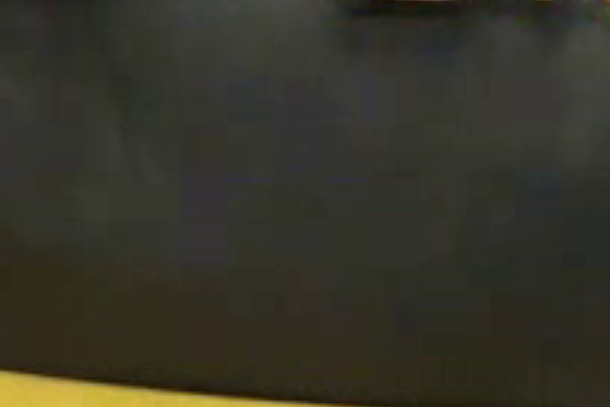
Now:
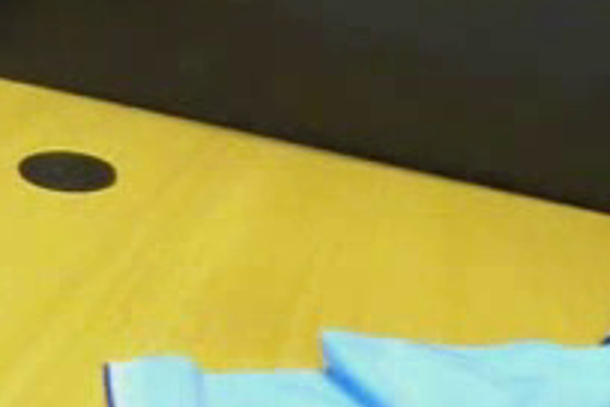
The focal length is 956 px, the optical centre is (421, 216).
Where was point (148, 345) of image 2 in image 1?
out of view
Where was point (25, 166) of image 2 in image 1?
out of view
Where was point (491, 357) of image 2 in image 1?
out of view
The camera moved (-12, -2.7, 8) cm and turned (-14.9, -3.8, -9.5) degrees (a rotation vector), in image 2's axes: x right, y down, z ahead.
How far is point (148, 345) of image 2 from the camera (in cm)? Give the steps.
Match in image 1: out of view, so can't triangulate
Estimated depth: about 34.9 cm
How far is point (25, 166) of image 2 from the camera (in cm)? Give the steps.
Match in image 1: out of view, so can't triangulate
Estimated depth: about 47.6 cm
